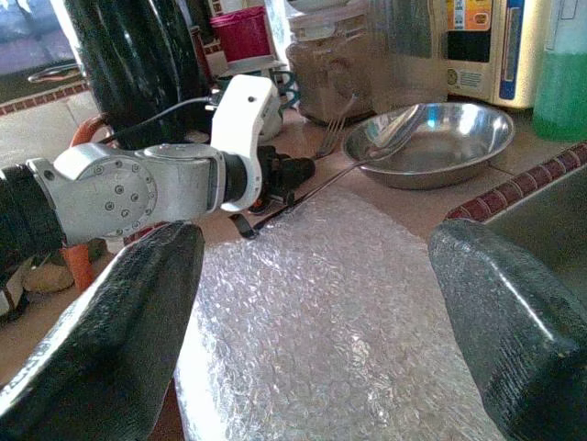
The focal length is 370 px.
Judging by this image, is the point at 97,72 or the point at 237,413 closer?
the point at 237,413

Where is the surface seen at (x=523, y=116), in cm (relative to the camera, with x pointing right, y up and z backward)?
(25.4, 11.0, -40.2)

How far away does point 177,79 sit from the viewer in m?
0.449

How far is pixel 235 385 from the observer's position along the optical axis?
0.664 feet

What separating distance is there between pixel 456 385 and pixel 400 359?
2.8cm

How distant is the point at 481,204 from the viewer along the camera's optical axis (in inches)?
12.21

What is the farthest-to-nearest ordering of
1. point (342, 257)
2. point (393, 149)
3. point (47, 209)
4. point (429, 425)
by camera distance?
point (393, 149), point (342, 257), point (47, 209), point (429, 425)

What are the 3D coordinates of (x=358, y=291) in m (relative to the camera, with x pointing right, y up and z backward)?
(0.042, -0.048, -0.235)

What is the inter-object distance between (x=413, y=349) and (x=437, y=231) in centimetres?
12.0

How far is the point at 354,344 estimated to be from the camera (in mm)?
203

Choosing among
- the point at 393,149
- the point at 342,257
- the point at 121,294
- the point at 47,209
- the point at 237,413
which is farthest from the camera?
the point at 393,149

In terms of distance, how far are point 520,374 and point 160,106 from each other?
0.477 metres

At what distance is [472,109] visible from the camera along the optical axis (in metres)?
0.376

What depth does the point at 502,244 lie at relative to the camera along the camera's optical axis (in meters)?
0.077

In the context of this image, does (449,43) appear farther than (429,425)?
Yes

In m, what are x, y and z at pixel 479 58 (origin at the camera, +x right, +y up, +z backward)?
(0.206, 0.175, -0.404)

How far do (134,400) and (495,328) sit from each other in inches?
2.62

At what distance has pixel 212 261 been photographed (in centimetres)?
30.0

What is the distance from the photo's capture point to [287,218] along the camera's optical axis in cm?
32.8

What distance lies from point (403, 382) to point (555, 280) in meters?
0.134

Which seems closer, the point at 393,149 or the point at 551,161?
the point at 551,161

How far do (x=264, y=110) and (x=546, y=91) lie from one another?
268mm

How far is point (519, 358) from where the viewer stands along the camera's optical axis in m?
0.063
